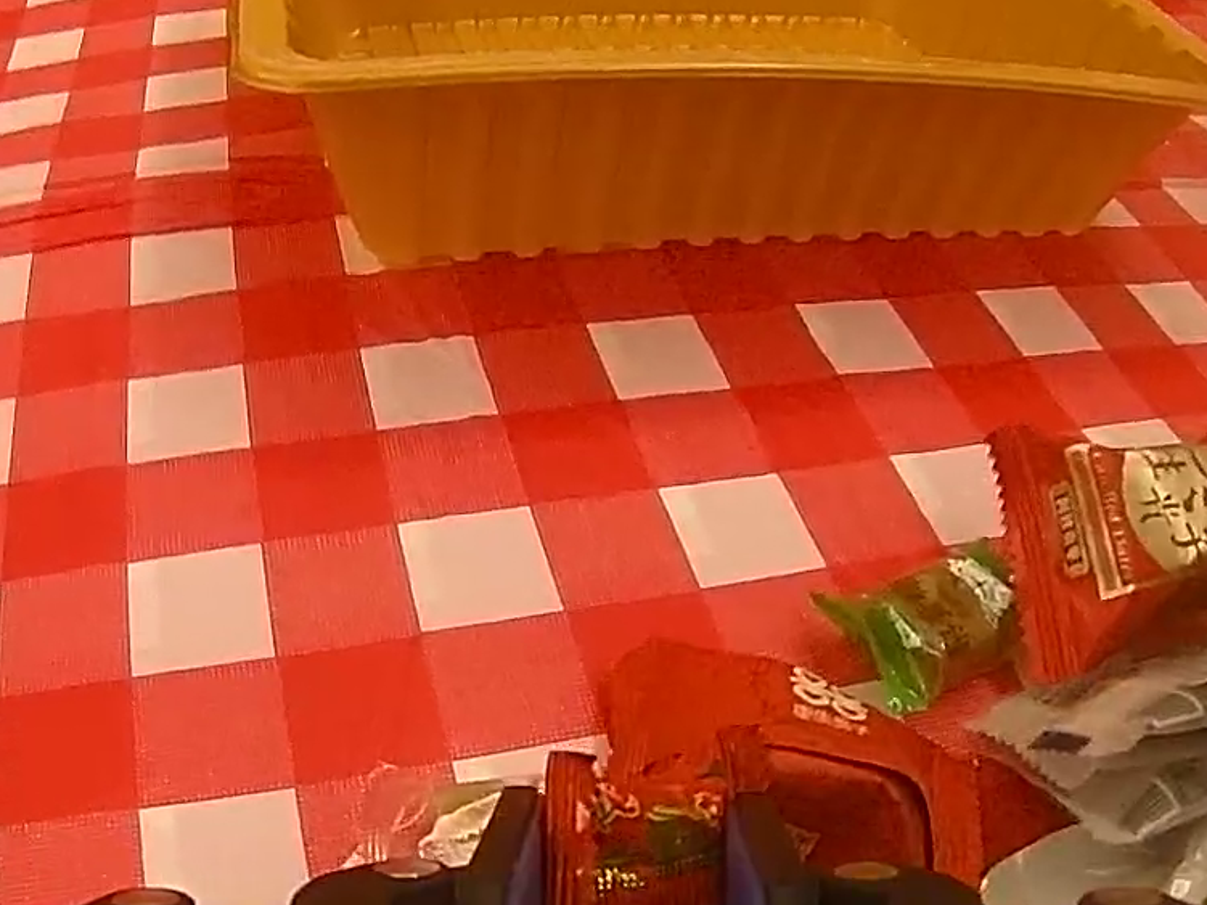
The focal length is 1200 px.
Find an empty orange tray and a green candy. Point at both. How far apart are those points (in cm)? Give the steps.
Empty orange tray: pixel (719, 150), depth ≈ 27.5 cm
Green candy: pixel (920, 616), depth ≈ 21.5 cm
Offset in the image plane ≈ 11.1 cm
Depth offset = 27.5 - 21.5 = 6.0 cm
Total distance = sqrt(offset in the image plane^2 + depth offset^2) = sqrt(11.1^2 + 6.0^2) = 12.6 cm
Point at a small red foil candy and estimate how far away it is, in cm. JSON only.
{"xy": [650, 851], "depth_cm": 14.0}
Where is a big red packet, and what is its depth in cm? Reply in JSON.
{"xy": [1146, 529], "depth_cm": 21.0}
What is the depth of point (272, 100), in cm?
34.4
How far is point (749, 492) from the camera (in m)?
0.253
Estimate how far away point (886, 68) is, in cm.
25.3
